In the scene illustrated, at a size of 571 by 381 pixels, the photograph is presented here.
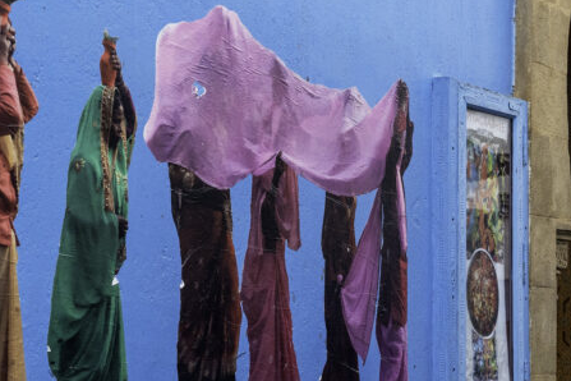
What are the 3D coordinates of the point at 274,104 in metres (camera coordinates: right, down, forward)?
(-0.05, -0.38, 5.43)

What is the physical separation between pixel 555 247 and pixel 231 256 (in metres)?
3.25

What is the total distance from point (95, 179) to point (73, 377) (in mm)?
711

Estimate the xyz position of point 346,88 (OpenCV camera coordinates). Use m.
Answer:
(0.29, -0.49, 5.94)

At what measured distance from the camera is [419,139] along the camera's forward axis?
21.4 ft

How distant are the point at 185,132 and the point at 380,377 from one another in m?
1.89

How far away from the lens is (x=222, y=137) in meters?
5.10

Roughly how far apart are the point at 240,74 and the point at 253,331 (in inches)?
43.1

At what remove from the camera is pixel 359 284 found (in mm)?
5988

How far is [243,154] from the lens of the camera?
5.23 m

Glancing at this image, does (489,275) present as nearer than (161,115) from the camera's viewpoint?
No

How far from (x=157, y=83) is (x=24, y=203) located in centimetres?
86

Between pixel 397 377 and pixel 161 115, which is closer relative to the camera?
pixel 161 115

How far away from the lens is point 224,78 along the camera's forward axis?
16.7ft

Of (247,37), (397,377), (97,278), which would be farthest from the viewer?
(397,377)

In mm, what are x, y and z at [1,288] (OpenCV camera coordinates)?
(-936, 323, 4013)

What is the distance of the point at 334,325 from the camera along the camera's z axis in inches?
229

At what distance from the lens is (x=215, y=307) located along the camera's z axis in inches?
198

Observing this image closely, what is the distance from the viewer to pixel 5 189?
4050 millimetres

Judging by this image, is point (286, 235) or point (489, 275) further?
point (489, 275)

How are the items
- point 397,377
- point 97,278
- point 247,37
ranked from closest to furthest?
point 97,278 → point 247,37 → point 397,377

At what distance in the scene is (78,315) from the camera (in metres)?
4.33

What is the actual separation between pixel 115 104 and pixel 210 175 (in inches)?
24.9
